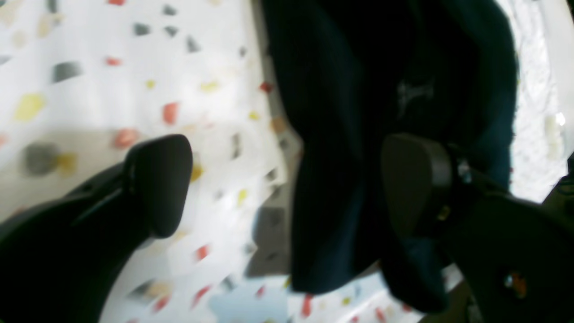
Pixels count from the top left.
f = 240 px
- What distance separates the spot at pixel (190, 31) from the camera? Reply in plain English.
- The depth of the spot at pixel (190, 31) is 13.5 centimetres.
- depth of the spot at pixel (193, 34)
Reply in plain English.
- The spot at pixel (193, 34) sits 13.6 centimetres from the camera.
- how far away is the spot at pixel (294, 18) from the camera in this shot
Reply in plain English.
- The z-distance from the camera to the spot at pixel (294, 18) is 15.4 centimetres.
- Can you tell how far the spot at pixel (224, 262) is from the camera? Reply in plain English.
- The photo places the spot at pixel (224, 262) at a depth of 14.1 centimetres.
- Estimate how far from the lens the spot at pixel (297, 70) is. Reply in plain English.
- The scene depth at the spot at pixel (297, 70) is 15.7 centimetres.
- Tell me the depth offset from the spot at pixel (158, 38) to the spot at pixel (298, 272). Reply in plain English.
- The difference in camera distance, the spot at pixel (298, 272) minus the spot at pixel (158, 38), is 3.3 centimetres.
